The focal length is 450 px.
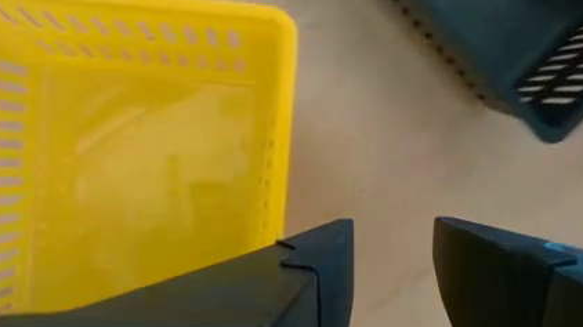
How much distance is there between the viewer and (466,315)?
0.267 ft

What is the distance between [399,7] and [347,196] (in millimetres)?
86

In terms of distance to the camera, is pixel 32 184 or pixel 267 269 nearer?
pixel 267 269

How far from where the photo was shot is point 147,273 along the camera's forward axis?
195 mm

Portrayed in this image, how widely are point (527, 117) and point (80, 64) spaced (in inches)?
6.78

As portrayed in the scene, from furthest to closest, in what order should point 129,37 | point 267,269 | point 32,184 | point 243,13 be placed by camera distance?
point 32,184 > point 129,37 > point 243,13 > point 267,269

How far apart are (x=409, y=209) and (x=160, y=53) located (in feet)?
0.40

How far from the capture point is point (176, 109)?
0.633ft

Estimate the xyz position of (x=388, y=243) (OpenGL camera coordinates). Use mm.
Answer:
(44, -36, -197)

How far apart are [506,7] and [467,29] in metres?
0.02

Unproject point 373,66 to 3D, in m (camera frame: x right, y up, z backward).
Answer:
(0.036, 0.042, -0.193)

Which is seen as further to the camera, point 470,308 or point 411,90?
point 411,90

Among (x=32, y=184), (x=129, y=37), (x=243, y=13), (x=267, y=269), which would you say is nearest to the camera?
(x=267, y=269)

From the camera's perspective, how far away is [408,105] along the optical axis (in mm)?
194

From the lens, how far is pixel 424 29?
7.25 inches

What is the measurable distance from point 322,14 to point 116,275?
0.458 ft

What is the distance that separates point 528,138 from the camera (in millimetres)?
196

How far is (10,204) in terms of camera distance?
0.18 meters

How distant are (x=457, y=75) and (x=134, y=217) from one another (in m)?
0.15

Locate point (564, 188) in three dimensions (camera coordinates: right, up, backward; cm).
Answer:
(12.9, -1.2, -19.7)

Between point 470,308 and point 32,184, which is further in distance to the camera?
point 32,184

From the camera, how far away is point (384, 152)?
0.20 metres

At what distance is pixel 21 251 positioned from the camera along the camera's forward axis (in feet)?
0.63
